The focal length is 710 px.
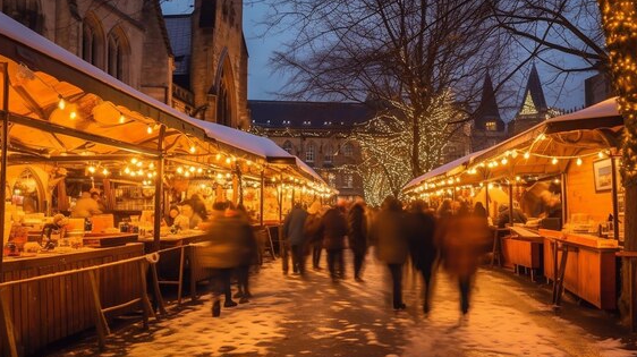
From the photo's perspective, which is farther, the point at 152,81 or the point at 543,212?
the point at 152,81

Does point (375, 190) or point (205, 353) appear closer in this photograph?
point (205, 353)

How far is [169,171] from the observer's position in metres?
20.5

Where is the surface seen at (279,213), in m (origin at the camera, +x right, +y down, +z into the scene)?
(-1.36, 1.22, 24.68)

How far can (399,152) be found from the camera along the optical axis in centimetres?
4877

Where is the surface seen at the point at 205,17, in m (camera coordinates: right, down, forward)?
(-7.08, -10.10, 44.35)

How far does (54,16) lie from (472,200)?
17.6 m

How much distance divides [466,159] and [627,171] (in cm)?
1075

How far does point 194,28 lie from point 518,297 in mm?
35453

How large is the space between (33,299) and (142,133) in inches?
239

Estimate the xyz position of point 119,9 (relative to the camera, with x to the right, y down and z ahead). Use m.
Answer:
(-8.70, -7.39, 30.83)

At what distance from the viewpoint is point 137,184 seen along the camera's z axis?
25000 mm

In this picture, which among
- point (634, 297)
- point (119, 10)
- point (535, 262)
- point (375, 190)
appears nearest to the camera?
point (634, 297)

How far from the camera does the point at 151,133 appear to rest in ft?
43.3

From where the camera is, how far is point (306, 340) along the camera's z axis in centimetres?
866

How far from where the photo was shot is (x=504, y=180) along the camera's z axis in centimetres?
2329

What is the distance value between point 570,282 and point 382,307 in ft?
11.9

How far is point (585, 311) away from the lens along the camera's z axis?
1129 centimetres

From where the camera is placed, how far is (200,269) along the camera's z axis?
1378 cm

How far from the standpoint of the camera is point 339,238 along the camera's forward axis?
15485mm

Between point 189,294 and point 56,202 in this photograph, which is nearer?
point 189,294

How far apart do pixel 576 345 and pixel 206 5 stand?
3982 cm

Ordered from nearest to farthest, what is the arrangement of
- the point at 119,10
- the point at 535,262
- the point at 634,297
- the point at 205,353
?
the point at 205,353
the point at 634,297
the point at 535,262
the point at 119,10
